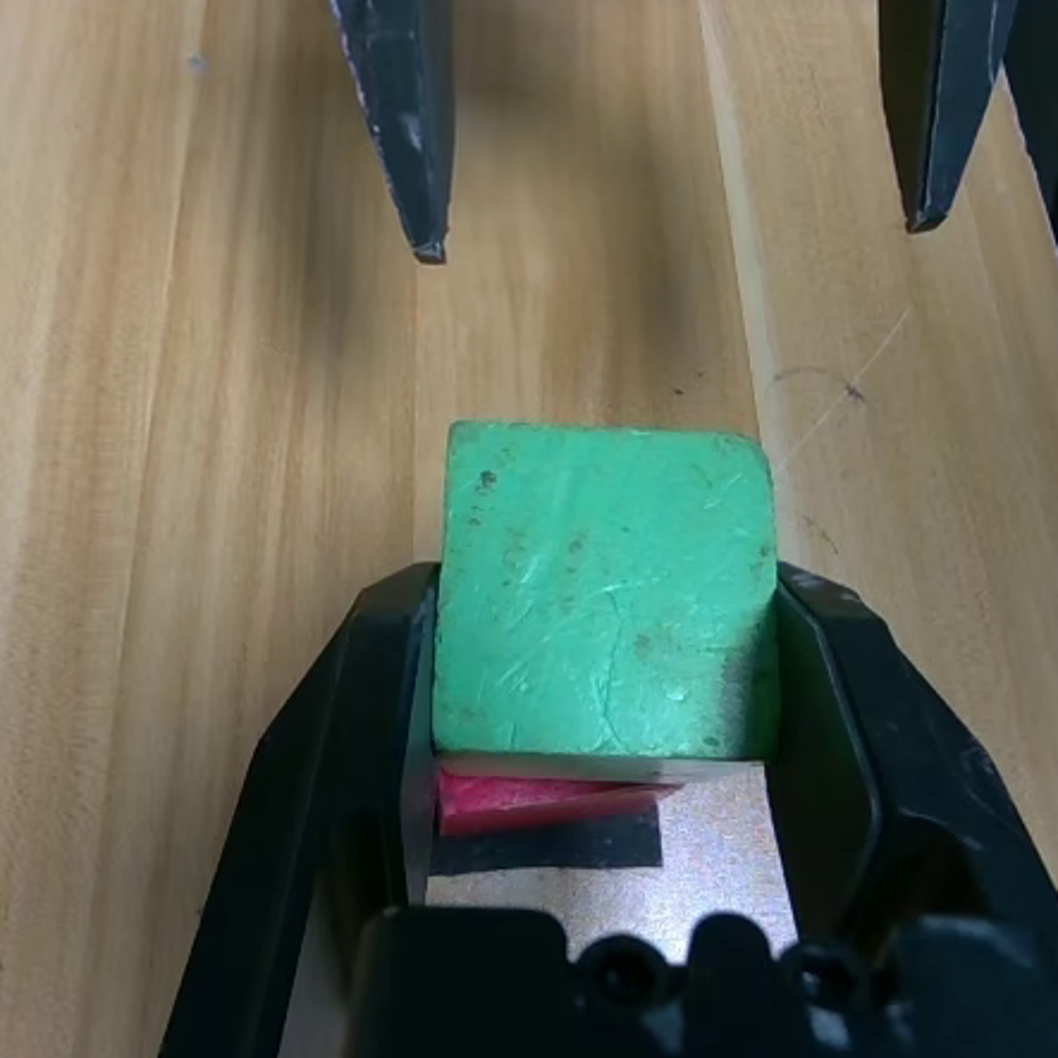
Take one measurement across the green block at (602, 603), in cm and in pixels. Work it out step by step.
True size ~ 3.8 cm
Edge pixels: (440, 596), (769, 611)
Size in pixels = sqrt((769 - 440)**2 + (611 - 596)**2) = 329 px
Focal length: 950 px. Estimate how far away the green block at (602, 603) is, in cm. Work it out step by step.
Distance = focal length * true size / size in pixels = 950 * 3.8 / 329 = 11.0 cm
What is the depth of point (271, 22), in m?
0.263
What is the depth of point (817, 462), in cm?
22.6
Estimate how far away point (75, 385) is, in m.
0.215
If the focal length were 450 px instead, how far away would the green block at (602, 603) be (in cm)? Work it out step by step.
Distance = focal length * true size / size in pixels = 450 * 3.8 / 329 = 5.2 cm
